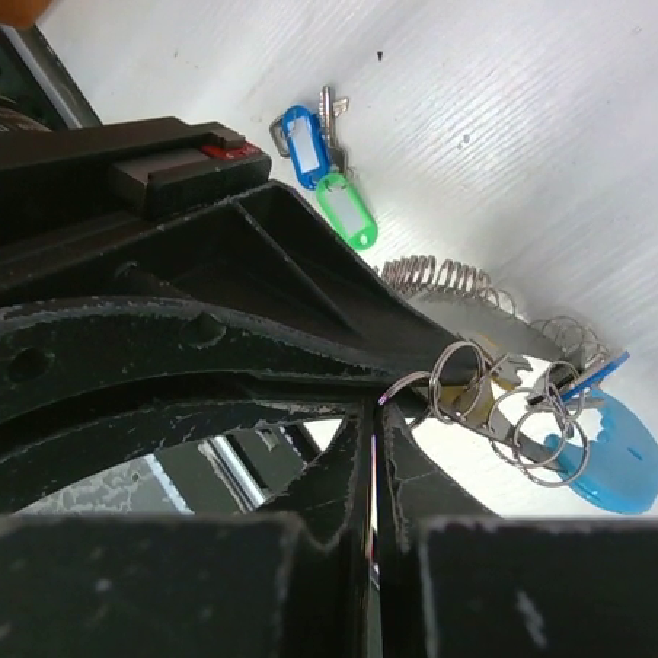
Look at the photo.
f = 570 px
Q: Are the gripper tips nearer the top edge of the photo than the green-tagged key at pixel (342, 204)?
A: No.
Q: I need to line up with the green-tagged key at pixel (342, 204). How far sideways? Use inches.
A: My estimate is 0.8 in left.
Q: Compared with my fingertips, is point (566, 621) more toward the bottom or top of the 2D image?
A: Point (566, 621) is nearer the bottom of the 2D image than the fingertips.
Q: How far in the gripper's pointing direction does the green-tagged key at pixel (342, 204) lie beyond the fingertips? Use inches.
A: About 7.6 in, forward only.
